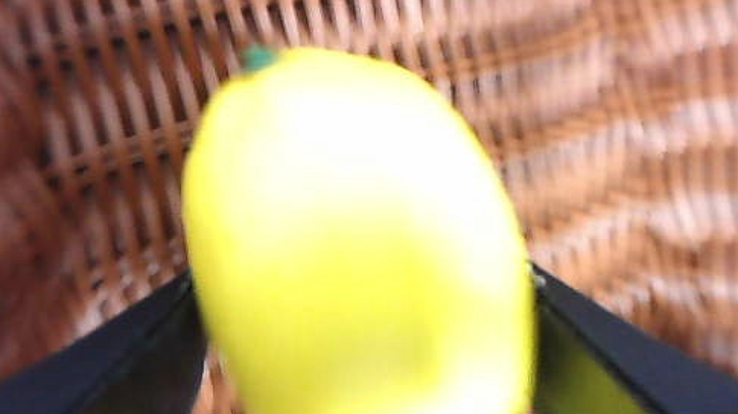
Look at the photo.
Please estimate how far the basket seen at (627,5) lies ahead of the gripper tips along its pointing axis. 5.9 centimetres in the pointing direction.
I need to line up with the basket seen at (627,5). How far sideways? For the basket seen at (627,5): 6.1 centimetres to the right.
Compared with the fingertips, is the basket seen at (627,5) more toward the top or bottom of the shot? The basket seen at (627,5) is nearer the top of the shot than the fingertips.
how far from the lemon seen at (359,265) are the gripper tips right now The fingertips are 3.2 centimetres from the lemon seen at (359,265).
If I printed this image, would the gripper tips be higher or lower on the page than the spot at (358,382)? In the image, the gripper tips appear higher than the spot at (358,382).
